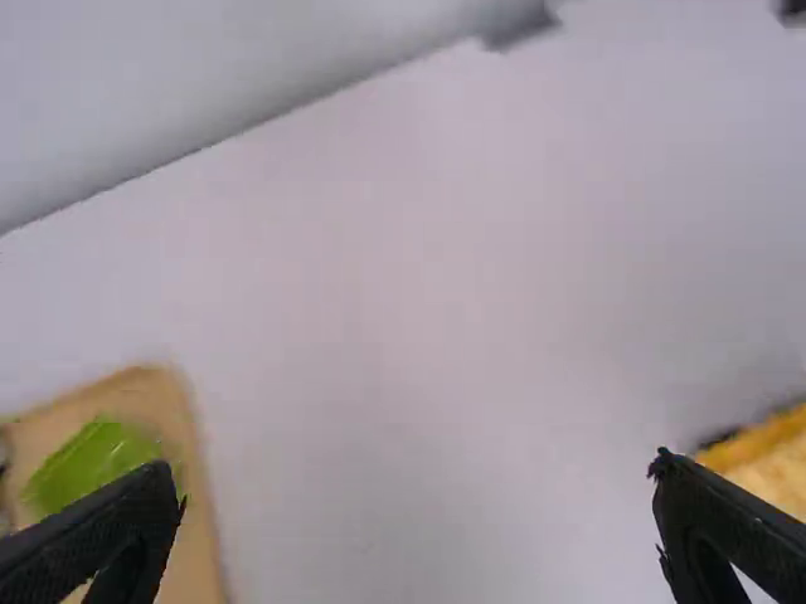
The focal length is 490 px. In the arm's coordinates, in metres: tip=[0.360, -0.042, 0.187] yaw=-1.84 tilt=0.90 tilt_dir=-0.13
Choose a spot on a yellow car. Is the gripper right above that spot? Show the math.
Yellow car: pixel (768, 468)
Going straight down, the gripper lands at: (479, 516)
Offset right in the image ≈ 0.149 m
Offset up in the image ≈ 0.019 m
Image right, in the arm's axes = (cos(yaw), sin(yaw)) = (cos(-1.84), sin(-1.84)) = (-0.266, -0.964)
Image up, in the arm's axes = (-sin(yaw), cos(yaw)) = (0.964, -0.266)
Move = offset right × image right + offset up × image up = 0.149 × (-0.266, -0.964) + 0.019 × (0.964, -0.266) = (-0.021, -0.149) m
Target = tip + move = (0.360, -0.042) + (-0.021, -0.149) = (0.339, -0.191) m
Distance to move = √((-0.021)² + (-0.149)²) = 0.150 m
Lined up (within 0.02 m)? 0.150 ≥ 0.02, so no
